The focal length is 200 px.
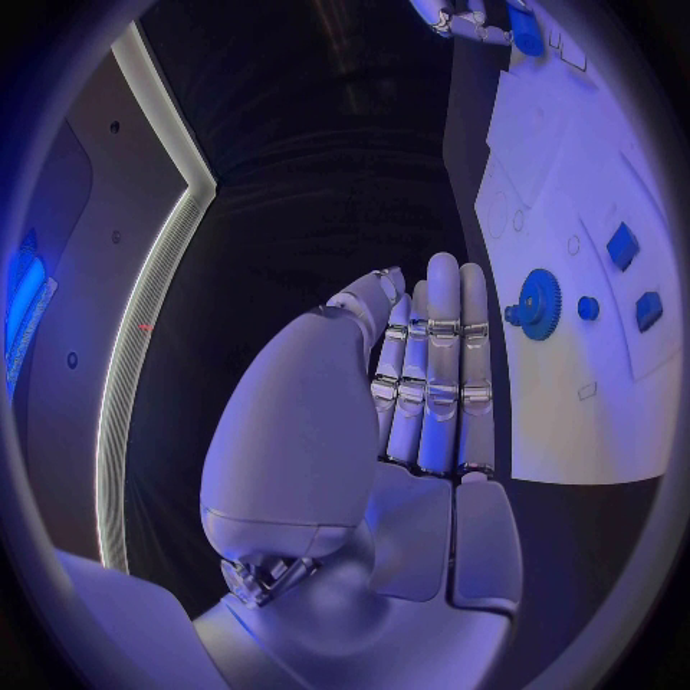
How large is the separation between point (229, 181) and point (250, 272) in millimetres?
1132

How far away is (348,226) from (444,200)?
48.1 cm

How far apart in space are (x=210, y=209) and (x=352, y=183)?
4.403 ft

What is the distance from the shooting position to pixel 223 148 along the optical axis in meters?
1.172

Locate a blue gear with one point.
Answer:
[541, 302]

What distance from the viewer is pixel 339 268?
826mm

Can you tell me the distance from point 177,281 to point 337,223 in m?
1.350

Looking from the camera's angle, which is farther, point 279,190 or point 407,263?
point 279,190

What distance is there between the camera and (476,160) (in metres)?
0.270

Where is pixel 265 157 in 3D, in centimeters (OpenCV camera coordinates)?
(-63.6, -116.1, 116.4)

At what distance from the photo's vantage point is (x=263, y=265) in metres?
0.951

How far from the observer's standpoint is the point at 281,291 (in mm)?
880

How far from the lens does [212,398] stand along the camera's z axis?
2.772 feet

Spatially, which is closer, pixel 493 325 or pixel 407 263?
pixel 493 325

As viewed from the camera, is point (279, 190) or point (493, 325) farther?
point (279, 190)

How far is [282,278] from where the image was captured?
2.936 feet

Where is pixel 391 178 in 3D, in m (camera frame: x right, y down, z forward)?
(0.229, -0.698, 0.869)

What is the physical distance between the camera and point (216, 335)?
36.36 inches
